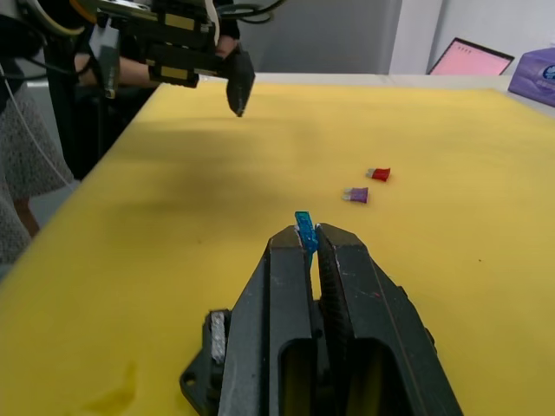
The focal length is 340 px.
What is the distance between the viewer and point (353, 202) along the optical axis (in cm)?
25.6

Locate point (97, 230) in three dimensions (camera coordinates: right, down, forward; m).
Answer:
(-0.119, 0.018, 0.224)

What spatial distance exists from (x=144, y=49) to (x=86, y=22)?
0.504ft

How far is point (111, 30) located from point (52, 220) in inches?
5.17

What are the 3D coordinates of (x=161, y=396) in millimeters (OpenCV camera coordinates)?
(-47, 79, 138)

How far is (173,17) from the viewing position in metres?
0.21

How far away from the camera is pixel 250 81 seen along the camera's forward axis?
0.723 feet

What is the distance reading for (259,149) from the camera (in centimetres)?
32.6

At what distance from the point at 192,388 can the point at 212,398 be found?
0.049 ft

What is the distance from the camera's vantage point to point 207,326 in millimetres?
134

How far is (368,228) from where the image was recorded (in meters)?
0.23

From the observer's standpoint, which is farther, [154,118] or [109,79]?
[154,118]

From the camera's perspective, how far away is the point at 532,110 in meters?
0.43

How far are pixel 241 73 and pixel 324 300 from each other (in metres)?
0.18

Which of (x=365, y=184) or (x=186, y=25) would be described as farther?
(x=365, y=184)

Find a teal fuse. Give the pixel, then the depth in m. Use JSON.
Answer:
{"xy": [303, 227], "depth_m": 0.099}

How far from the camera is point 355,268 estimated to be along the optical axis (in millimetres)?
73

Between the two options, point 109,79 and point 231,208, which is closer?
point 109,79
